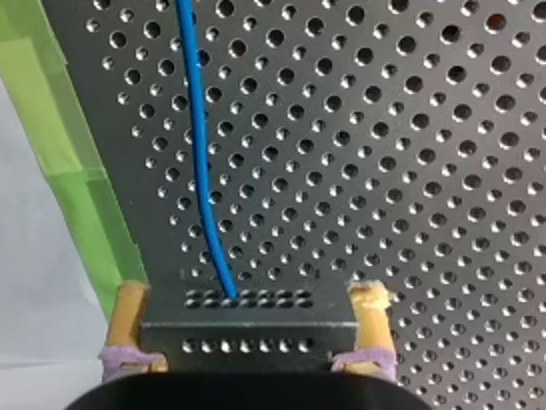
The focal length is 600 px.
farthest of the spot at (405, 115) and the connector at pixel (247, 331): spot at (405, 115)
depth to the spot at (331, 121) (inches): 12.6
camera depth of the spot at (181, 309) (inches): 4.5
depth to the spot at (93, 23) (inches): 12.3
